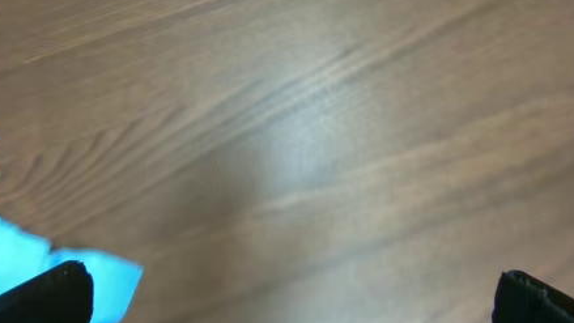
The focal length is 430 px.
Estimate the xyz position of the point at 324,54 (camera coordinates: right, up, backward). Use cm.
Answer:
(3.9, 11.1, -43.3)

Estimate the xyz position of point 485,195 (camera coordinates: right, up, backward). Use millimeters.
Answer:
(206, -35, -437)

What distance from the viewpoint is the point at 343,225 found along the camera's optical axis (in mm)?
429

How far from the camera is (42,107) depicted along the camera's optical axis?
416mm

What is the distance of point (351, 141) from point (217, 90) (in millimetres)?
144

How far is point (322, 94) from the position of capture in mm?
431

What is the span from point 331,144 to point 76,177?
0.826ft

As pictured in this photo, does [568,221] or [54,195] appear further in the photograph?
[568,221]

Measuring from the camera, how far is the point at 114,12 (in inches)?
16.63

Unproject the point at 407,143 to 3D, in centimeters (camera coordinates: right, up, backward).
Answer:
(12.4, 1.9, -43.4)

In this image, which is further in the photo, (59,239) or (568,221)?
(568,221)

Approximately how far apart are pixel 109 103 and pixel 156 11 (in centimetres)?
10.5

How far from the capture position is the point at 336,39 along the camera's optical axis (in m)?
0.43

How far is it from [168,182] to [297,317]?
0.600 feet

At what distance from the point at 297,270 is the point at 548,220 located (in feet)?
0.88

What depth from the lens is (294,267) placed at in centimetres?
42.5

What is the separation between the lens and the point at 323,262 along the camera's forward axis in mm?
427

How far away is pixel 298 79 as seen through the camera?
430 millimetres

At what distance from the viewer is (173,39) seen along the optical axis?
0.42 metres

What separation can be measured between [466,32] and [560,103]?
0.13 m
